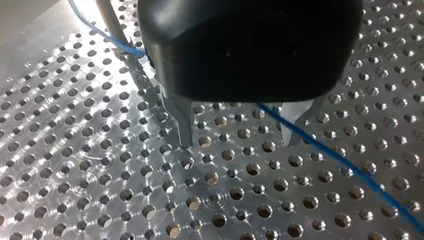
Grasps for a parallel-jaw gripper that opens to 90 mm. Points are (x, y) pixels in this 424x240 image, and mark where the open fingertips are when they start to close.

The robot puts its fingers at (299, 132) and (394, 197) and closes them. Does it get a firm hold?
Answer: Yes

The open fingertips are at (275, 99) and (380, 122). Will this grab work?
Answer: No

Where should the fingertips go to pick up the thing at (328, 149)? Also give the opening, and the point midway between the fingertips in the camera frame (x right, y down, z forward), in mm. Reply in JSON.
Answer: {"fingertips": [[286, 143], [402, 183]], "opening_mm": 71, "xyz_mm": [80, 21, 193]}

